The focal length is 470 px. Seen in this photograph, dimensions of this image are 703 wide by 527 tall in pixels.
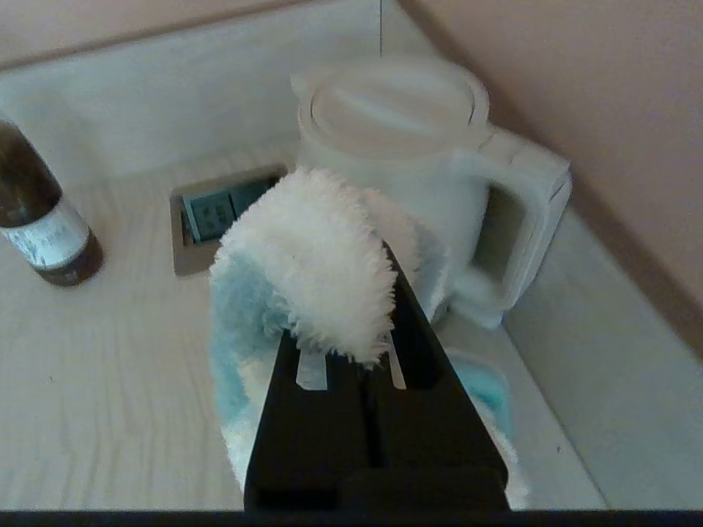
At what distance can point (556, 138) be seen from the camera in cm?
29.6

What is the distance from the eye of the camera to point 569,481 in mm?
330

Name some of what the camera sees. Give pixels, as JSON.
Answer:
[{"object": "cloth", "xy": [310, 270]}]

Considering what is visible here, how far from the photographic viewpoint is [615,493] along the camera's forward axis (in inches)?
12.09

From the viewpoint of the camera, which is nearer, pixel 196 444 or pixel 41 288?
pixel 196 444

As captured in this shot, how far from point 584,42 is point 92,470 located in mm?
433

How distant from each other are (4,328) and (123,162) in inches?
8.93

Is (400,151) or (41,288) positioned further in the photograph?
(41,288)

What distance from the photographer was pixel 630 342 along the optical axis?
0.25m

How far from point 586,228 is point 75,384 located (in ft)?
1.35

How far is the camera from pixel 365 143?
27.2cm

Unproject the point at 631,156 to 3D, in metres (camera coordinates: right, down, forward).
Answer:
(0.138, -0.053, 0.244)

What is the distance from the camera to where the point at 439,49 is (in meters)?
0.39

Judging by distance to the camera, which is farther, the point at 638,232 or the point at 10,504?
the point at 10,504

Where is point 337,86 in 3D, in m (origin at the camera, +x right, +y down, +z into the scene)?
(-0.010, -0.116, 0.309)

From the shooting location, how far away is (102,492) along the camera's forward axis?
338mm

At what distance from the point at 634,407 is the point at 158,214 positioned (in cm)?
46.9

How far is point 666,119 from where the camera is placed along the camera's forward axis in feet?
0.72
